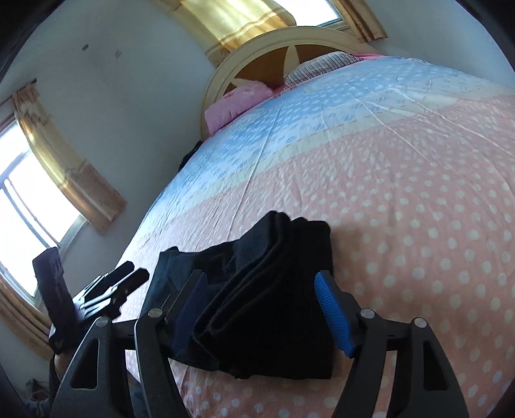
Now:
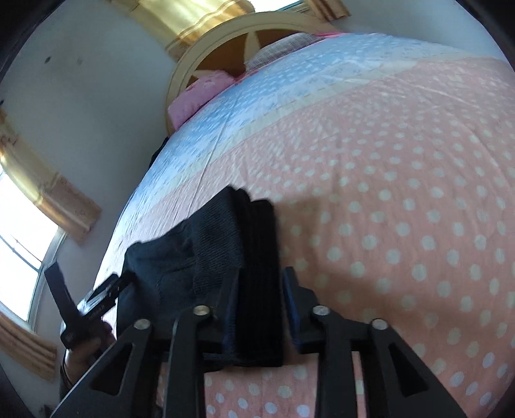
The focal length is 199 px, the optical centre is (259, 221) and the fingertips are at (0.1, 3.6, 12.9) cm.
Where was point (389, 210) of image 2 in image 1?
[436, 247]
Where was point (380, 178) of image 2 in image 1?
[430, 217]
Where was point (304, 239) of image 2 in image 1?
[363, 264]
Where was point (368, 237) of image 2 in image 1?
[418, 268]
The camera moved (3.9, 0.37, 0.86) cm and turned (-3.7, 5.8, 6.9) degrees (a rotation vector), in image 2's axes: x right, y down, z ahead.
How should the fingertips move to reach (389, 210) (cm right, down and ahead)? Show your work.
Same point in image 1: (436, 247)
Lens distortion: too large to triangulate
Estimated depth: about 11.2 cm
Right of the camera: about 8.7 cm
Down from the camera: about -0.7 cm
From the fingertips = (right, down, depth) - fingertips = (8.7, -0.7, 11.2) - (0.1, 3.6, 12.9) = (8.6, -4.3, -1.7) cm
Would closing now pinch that exact spot? no
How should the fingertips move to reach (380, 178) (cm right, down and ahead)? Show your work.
Same point in image 1: (430, 217)
Lens distortion: too large to triangulate
Estimated depth: about 12.9 cm
Right of the camera: about 9.3 cm
Down from the camera: about -3.3 cm
From the fingertips = (right, down, depth) - fingertips = (9.3, -3.3, 12.9) - (0.1, 3.6, 12.9) = (9.2, -6.9, 0.0) cm
Would closing now pinch that exact spot? no
